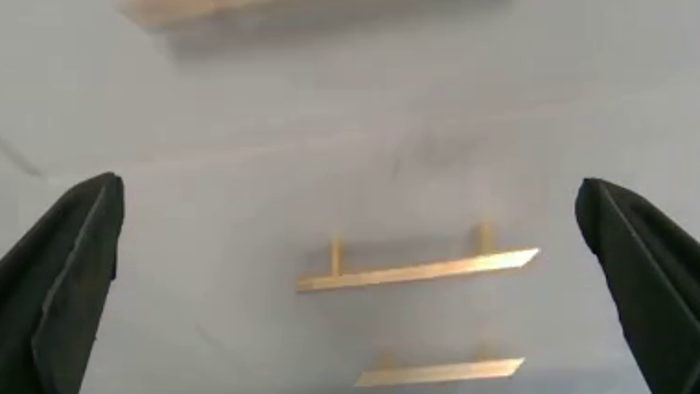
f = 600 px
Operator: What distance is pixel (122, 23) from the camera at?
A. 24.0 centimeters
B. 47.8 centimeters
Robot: A.
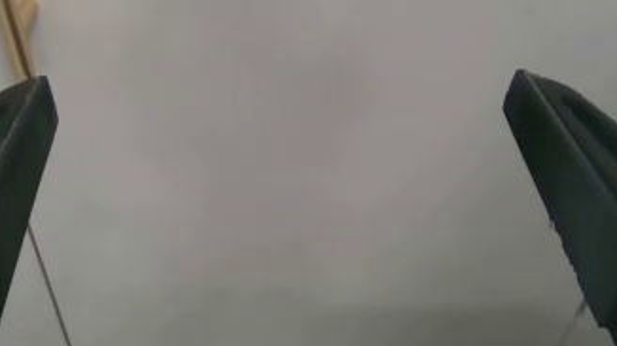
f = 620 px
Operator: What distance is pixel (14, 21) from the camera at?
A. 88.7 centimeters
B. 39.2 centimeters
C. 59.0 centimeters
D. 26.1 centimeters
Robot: D.
